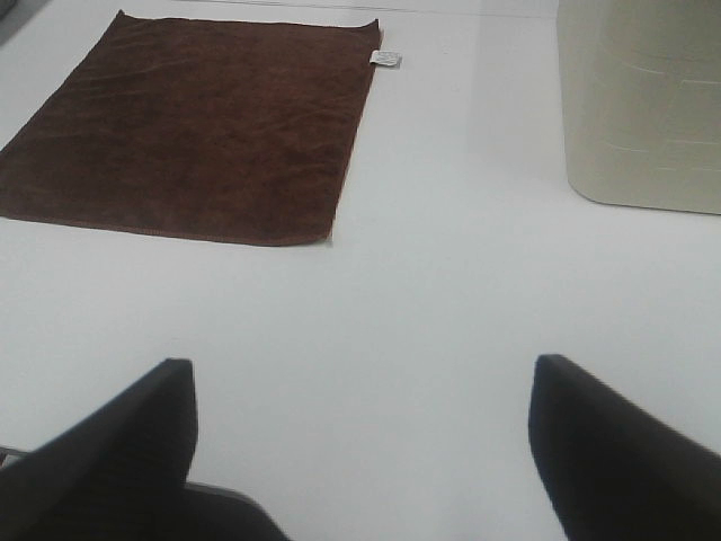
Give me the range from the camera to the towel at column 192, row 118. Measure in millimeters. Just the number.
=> 539
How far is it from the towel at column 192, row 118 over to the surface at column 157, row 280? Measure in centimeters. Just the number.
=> 18.5
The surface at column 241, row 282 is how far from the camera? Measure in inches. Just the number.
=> 16.8
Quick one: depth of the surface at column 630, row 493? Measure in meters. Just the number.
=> 0.083
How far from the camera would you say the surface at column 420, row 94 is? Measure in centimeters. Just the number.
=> 55.6
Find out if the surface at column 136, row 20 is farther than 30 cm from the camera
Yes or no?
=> yes
